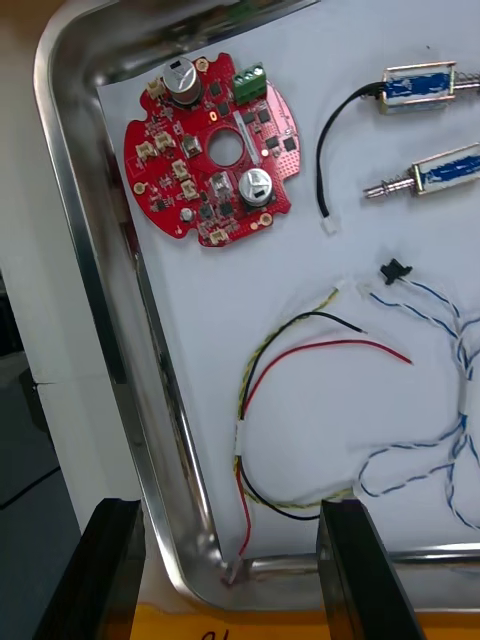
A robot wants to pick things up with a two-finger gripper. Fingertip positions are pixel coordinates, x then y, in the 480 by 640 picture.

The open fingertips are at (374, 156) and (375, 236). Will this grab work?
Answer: No

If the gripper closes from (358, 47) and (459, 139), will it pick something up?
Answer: Yes

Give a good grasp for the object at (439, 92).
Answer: [[397, 50], [398, 138]]

